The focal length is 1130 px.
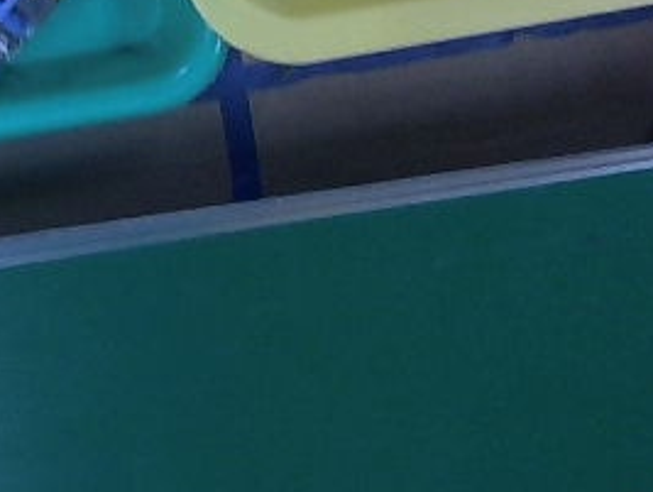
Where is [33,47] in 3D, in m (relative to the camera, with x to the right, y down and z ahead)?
(-0.096, -0.065, 0.361)

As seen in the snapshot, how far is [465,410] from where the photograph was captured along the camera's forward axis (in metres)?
0.348

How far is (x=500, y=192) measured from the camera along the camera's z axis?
331 mm

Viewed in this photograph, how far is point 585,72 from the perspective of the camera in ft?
1.305

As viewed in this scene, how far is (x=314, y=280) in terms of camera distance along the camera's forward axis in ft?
1.079

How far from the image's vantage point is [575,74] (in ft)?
1.304

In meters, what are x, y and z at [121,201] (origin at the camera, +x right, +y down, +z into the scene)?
(-0.070, -0.015, 0.382)

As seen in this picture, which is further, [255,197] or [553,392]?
[255,197]

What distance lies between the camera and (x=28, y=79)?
0.354 metres

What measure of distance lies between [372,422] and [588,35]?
0.504 ft

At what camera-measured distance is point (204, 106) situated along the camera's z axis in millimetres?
377

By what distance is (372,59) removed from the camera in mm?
383

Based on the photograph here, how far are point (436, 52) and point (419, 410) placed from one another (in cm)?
12.1

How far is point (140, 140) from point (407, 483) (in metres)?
0.138

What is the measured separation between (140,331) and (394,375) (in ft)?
0.247

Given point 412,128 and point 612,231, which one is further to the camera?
point 412,128

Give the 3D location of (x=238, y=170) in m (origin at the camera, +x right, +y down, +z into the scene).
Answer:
(-0.030, -0.026, 0.386)

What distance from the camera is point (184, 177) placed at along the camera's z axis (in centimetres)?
38.3

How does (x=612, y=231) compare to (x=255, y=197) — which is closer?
(x=612, y=231)

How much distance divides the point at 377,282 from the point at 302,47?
0.076 m

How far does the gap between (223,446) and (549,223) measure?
0.374 ft
